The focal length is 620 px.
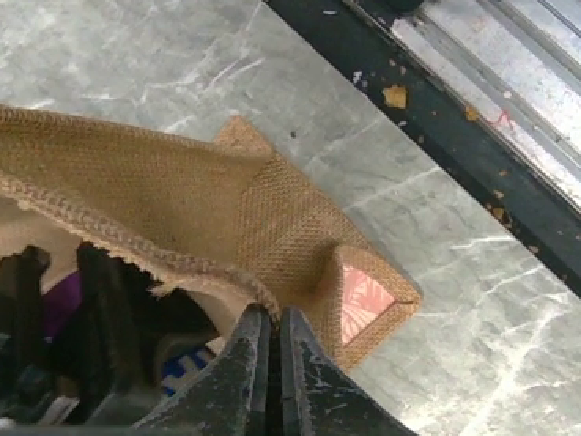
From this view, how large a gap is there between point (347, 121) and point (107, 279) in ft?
0.593

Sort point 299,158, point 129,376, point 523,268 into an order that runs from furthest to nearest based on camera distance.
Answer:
point 299,158, point 523,268, point 129,376

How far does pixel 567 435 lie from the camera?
32.0cm

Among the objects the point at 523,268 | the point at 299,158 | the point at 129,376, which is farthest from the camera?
the point at 299,158

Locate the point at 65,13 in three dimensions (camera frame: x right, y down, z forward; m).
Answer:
(-0.147, -0.133, 0.405)

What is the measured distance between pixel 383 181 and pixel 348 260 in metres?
0.049

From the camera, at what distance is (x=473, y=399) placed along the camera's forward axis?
33.4 centimetres

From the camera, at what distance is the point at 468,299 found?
13.10 inches

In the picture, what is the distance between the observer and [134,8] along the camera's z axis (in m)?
0.388

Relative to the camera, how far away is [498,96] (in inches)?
12.75

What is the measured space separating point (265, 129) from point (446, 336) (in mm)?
156

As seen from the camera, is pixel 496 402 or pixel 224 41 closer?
pixel 496 402

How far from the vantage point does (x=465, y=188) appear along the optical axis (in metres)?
0.346

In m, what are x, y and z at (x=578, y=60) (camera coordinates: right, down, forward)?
(0.144, -0.079, 0.311)

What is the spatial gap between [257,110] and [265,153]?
31 millimetres

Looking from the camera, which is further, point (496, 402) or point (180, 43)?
point (180, 43)

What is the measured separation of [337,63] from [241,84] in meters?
0.058

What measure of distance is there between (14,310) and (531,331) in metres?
0.252

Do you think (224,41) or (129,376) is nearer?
(129,376)

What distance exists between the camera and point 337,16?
36.4 cm

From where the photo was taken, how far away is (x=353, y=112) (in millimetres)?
348

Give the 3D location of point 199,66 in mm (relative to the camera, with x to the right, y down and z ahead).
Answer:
(-55, -91, 376)

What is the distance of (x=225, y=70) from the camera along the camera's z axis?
1.218ft
